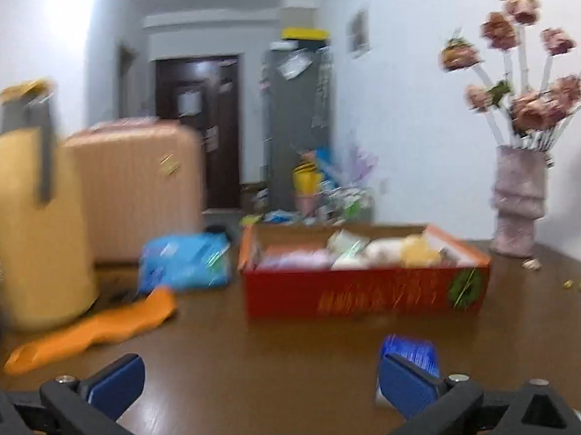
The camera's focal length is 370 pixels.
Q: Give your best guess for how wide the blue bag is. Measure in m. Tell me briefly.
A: About 0.085 m.
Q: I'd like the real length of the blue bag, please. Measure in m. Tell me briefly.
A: My estimate is 0.137 m.
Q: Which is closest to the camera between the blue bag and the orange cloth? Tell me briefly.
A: The orange cloth is closer.
